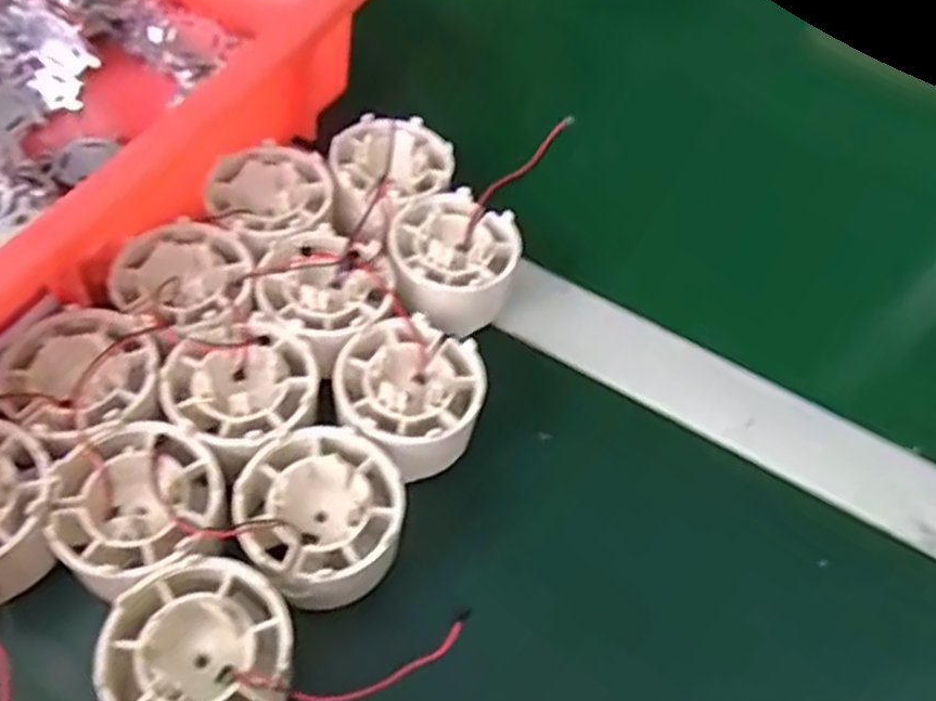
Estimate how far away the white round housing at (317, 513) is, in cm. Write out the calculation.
Edges: (318, 426), (318, 611)
Physical span ≈ 6.0 cm
Apparent span = 611 − 426 = 185 px
Focal length ≈ 810 px
Distance = focal length × physical span ÷ apparent span = 810 × 6.0 ÷ 185 = 26.3 cm
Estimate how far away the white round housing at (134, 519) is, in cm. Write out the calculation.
Edges: (48, 545), (218, 466)
Physical span ≈ 6.0 cm
Apparent span = √((218 − 48)² + (545 − 466)²) = 187 px
Distance = focal length × physical span ÷ apparent span = 810 × 6.0 ÷ 187 = 26.0 cm
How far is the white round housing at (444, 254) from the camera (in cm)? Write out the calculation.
Edges: (461, 187), (461, 339)
Physical span ≈ 6.3 cm
Apparent span = 339 − 187 = 152 px
Distance = focal length × physical span ÷ apparent span = 810 × 6.3 ÷ 152 = 33.6 cm
